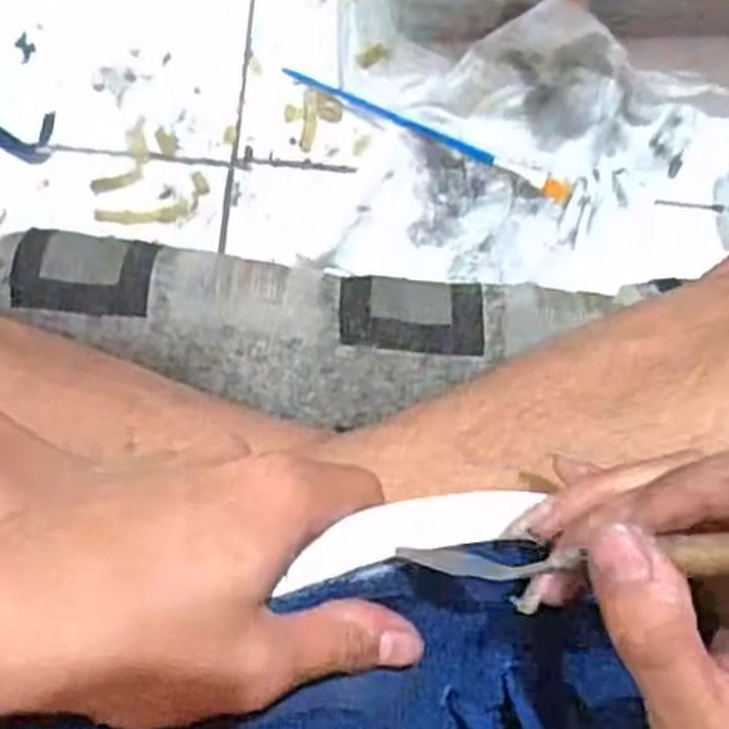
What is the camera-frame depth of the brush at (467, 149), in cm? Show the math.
Edges: (285, 67), (570, 200)
True size parallel to the image plane ~ 16.2 cm
Size in the image = sqrt((570 - 285)**2 + (200 - 67)**2) = 315 px
Focal length ~ 910 px
Depth = focal length * true size / size in the image = 910 * 16.2 / 315 = 46.8 cm
